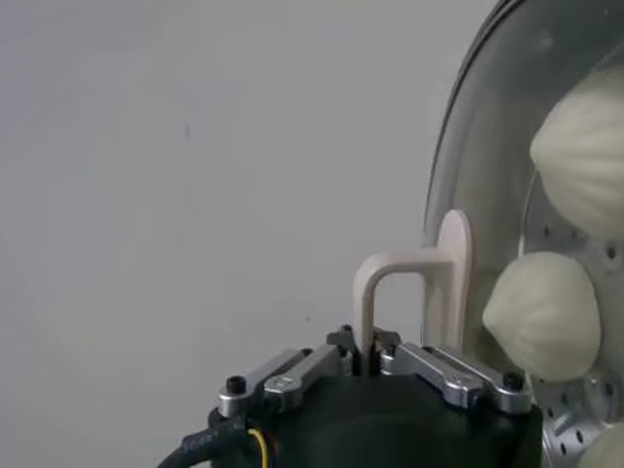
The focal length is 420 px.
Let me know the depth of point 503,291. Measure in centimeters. 25.1 cm
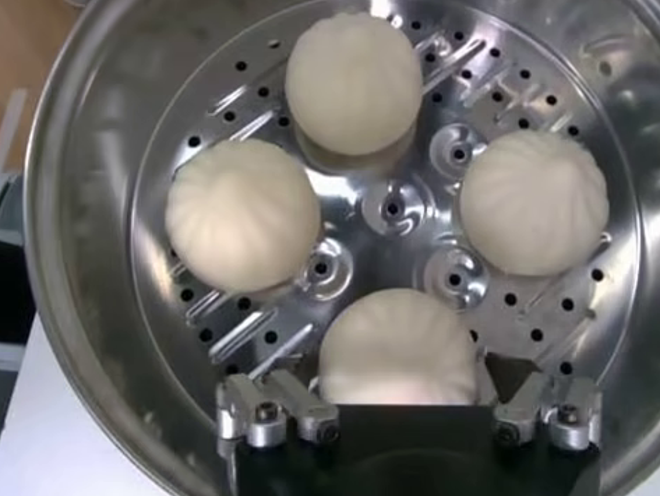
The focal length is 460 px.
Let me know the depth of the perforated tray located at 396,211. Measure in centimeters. 25.2 cm
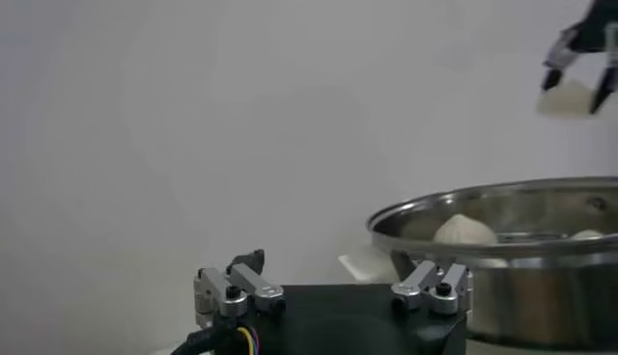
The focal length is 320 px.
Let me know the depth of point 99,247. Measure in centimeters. 59.1 cm
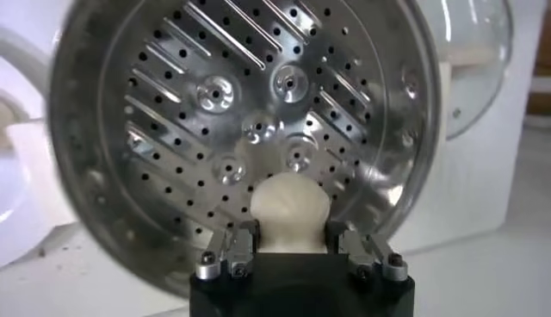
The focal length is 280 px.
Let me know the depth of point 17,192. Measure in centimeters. 36.7 cm
